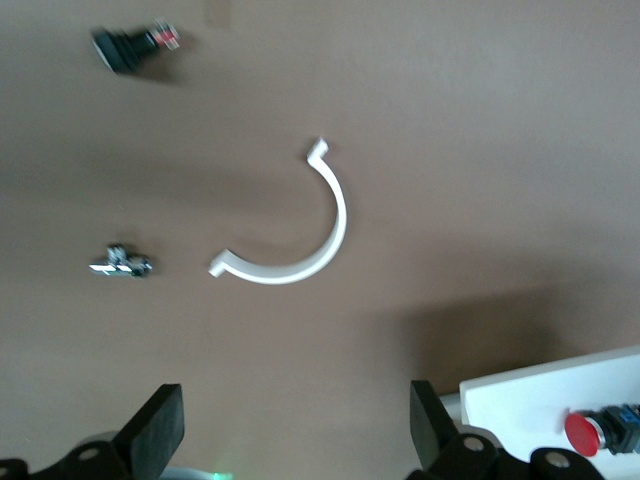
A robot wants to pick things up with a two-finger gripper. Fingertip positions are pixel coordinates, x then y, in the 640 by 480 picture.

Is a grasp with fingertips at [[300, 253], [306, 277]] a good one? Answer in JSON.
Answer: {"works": true}

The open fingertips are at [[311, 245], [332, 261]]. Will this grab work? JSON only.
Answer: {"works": true}

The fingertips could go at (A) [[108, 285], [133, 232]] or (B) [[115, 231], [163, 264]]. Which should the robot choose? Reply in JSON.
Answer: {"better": "A", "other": "misses"}

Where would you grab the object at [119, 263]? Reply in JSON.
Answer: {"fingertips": [[118, 236], [123, 278]]}

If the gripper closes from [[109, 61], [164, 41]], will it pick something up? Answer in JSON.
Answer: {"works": false, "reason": "slips"}

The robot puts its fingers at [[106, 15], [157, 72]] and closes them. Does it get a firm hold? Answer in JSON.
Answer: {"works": true}

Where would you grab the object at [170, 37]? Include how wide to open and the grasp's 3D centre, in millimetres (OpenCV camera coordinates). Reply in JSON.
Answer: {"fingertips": [[128, 15], [160, 68]], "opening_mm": 46, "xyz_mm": [-157, -177, 338]}

